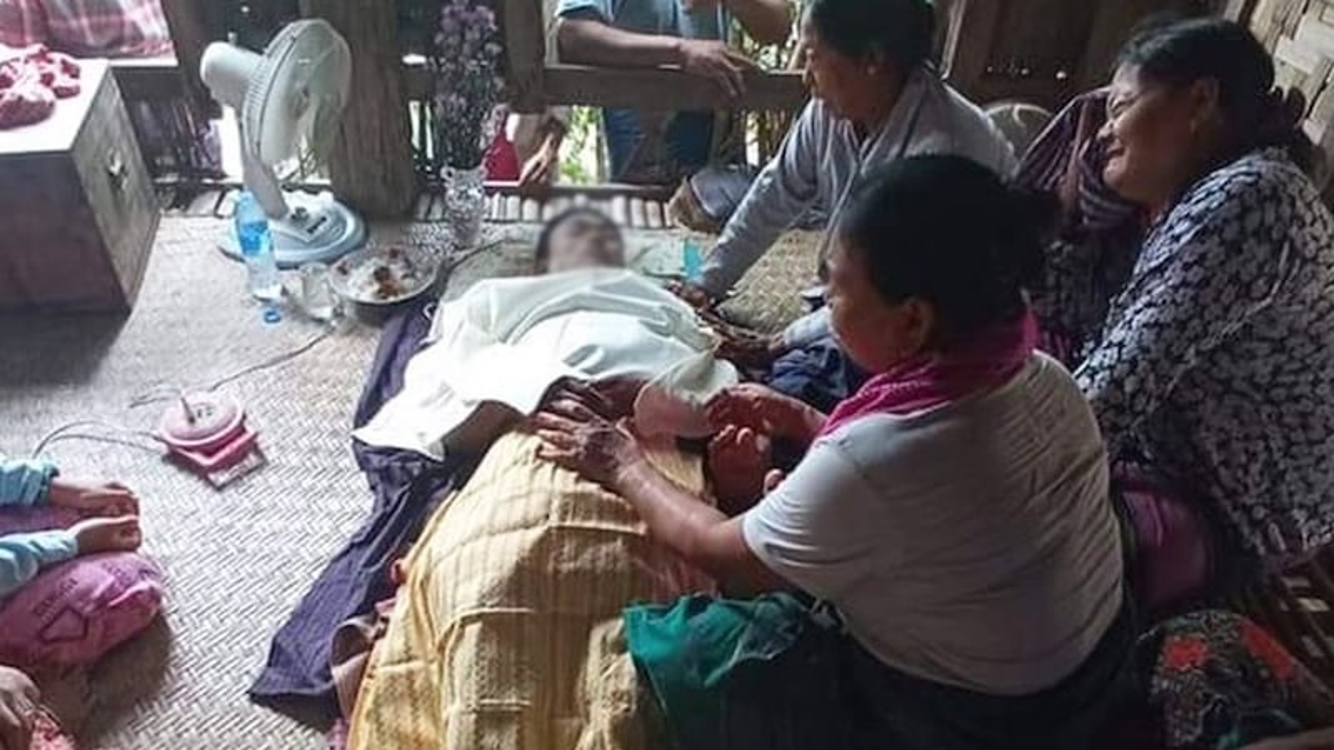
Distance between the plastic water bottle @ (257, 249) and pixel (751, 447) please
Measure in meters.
1.54 m

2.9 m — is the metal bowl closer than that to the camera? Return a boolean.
False

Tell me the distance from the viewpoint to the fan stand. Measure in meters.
4.06 m

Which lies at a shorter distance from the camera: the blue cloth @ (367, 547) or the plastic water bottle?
The blue cloth

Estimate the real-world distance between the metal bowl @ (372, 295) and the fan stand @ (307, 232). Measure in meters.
0.32 m

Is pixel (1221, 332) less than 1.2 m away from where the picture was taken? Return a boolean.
False

